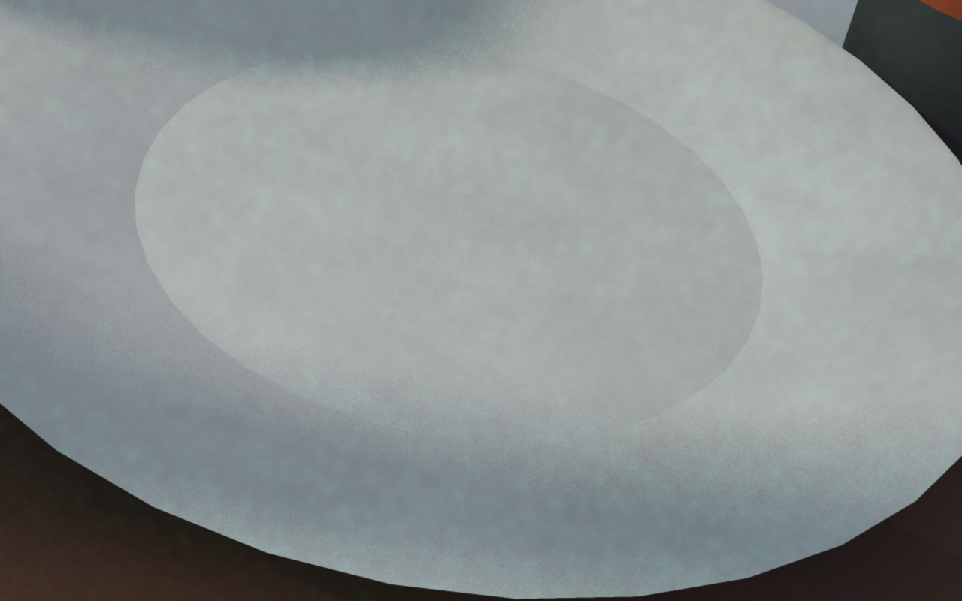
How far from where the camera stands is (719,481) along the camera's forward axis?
357mm

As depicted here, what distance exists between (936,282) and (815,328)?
32mm

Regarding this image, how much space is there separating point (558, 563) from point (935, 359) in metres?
0.111

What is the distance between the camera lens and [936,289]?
1.351ft

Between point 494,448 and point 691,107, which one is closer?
point 494,448

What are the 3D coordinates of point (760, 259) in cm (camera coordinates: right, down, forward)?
(6.5, -1.0, 42.8)

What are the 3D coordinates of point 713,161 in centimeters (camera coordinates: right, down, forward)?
(5.8, -3.4, 45.5)

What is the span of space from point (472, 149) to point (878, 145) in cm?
10.1

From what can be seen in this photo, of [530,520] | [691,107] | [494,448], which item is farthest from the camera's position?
[691,107]

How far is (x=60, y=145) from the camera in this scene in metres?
0.408

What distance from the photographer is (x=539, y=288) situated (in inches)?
16.00

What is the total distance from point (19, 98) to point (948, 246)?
0.215m

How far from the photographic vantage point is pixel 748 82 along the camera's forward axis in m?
0.473

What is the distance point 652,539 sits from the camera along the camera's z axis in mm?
337

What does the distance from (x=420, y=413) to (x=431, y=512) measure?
37 mm

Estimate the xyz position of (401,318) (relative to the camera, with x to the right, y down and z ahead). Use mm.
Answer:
(-17, 4, 391)

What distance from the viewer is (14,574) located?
326mm

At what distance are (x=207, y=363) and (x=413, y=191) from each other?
0.081 meters

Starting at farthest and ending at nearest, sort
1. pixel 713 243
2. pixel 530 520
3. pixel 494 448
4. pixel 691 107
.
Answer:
pixel 691 107, pixel 713 243, pixel 494 448, pixel 530 520

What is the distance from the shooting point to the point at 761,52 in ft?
1.574

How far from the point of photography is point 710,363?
1.300 feet

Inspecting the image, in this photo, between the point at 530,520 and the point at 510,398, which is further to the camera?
the point at 510,398
